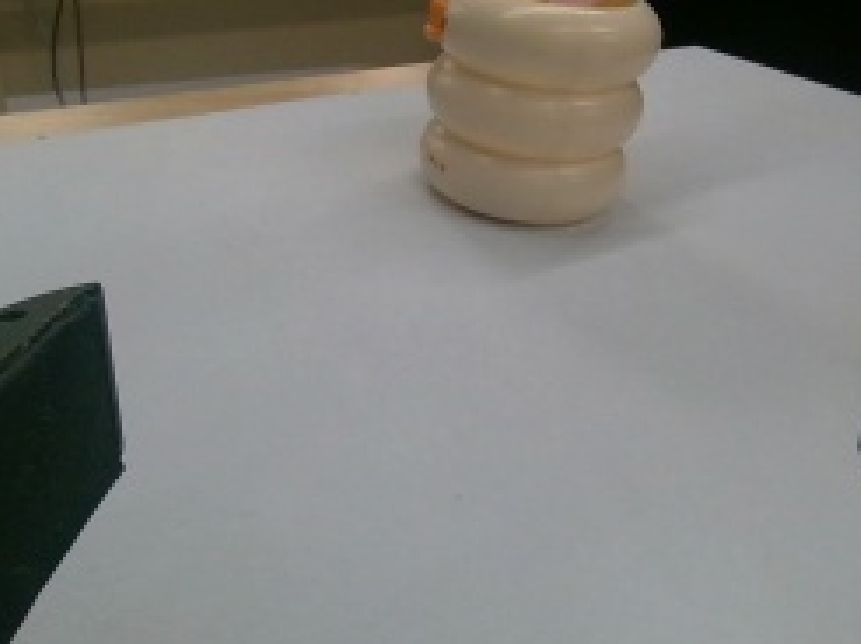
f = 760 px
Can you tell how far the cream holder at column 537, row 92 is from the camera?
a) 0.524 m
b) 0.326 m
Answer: b
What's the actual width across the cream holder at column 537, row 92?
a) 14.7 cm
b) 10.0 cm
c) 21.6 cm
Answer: b
